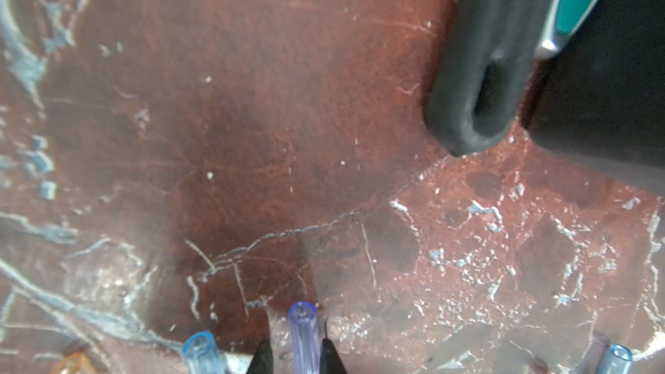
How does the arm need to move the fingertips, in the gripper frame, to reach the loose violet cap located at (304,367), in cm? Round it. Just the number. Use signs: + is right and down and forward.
[0, 1, 0]

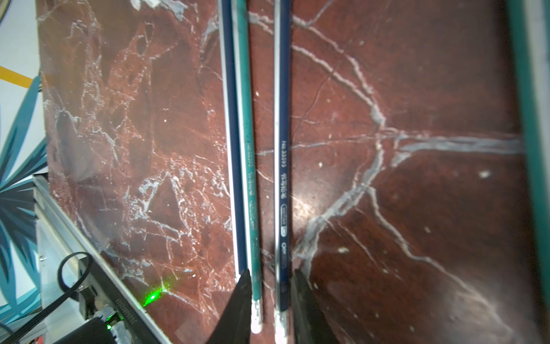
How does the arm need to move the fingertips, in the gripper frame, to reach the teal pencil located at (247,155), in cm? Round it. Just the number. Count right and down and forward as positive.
[-1, -5, 3]

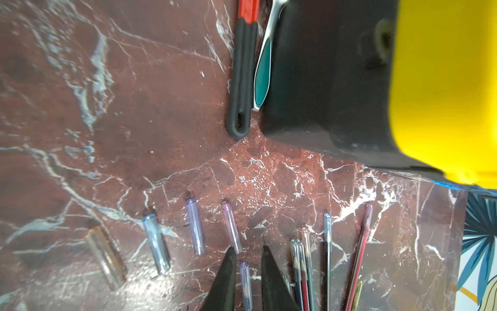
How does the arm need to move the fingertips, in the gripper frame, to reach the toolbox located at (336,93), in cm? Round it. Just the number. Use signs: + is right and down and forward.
[5, -7, 3]

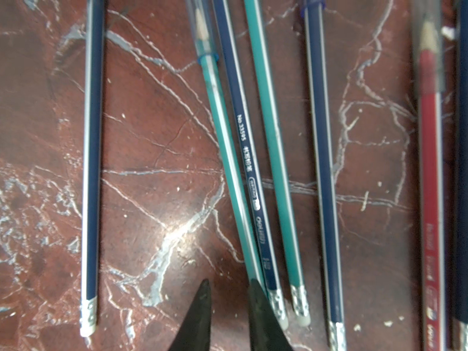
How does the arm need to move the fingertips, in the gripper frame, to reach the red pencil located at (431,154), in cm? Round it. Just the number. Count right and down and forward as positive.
[9, -6, 2]

